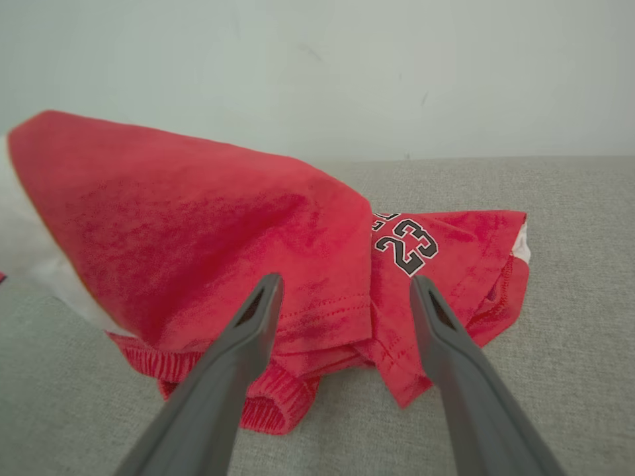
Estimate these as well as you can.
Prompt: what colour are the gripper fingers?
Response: they're dark grey.

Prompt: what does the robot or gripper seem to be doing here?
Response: it seems to be handling a crumpled piece of clothing, maybe to fold or straighten it.

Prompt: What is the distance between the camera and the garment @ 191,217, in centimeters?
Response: Depth: 12.5 cm.

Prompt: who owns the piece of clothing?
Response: can't tell from the photo

